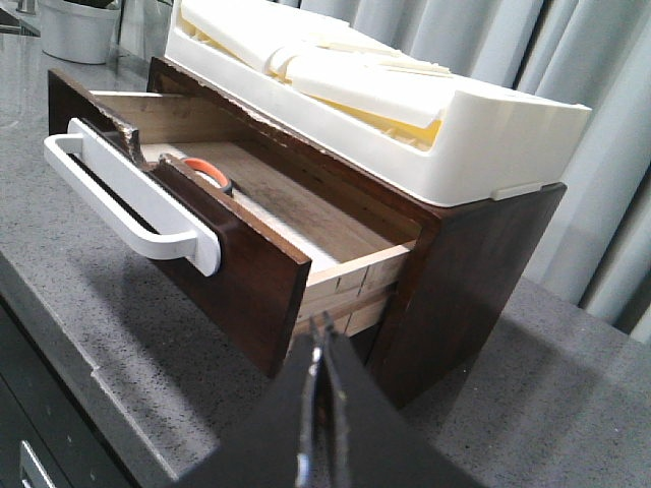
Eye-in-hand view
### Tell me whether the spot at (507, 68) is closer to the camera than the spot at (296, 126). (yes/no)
No.

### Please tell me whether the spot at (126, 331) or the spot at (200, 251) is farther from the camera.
spot at (126, 331)

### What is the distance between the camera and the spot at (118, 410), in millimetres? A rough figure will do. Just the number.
368

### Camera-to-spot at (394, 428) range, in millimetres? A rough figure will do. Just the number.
70

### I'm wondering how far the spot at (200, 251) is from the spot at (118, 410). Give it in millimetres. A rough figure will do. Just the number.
162

